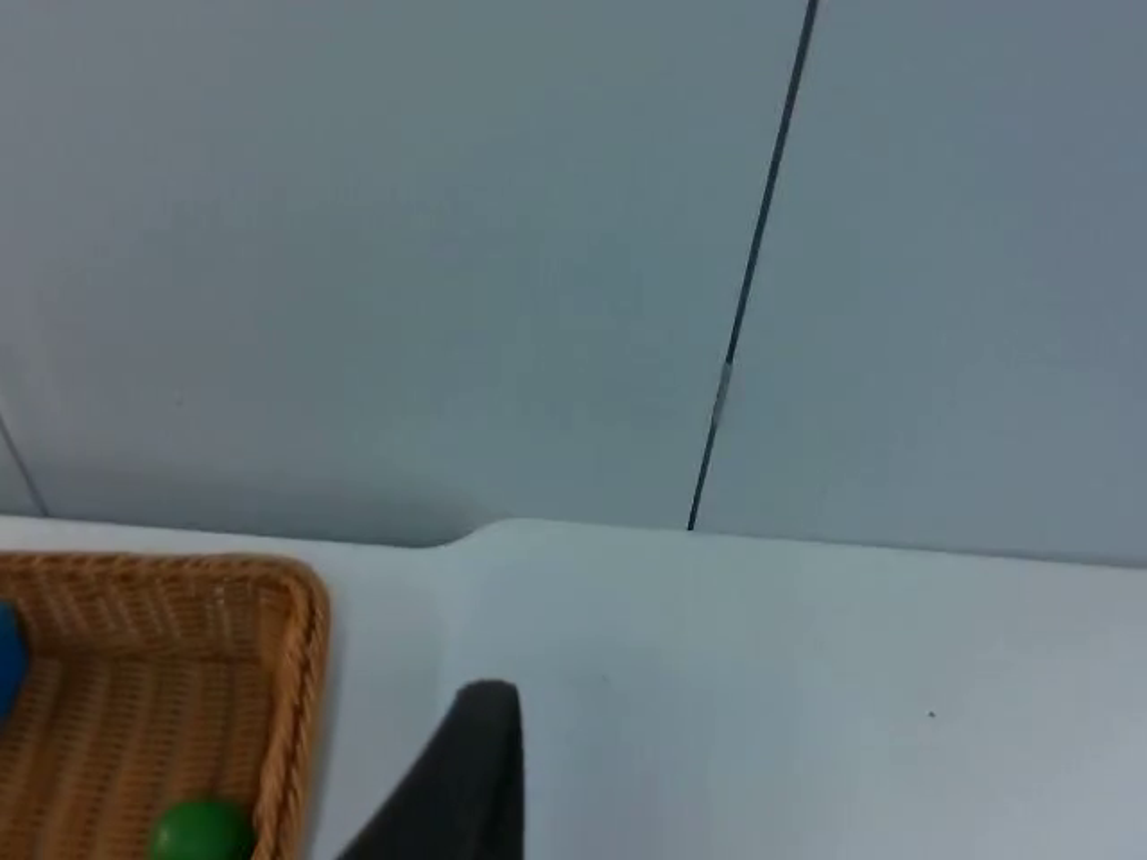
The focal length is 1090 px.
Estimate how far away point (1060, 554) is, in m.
0.660
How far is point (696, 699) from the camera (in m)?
0.592
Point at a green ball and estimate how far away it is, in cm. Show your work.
Position in the image: (199, 834)
Edge pixels: (155, 828), (253, 828)
Size in pixels = 253 - 155 = 98 px
Actual size: about 4.2 cm
Distance = focal length * actual size / size in pixels = 1090 * 4.2 / 98 = 46.7 cm
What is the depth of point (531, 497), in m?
0.651
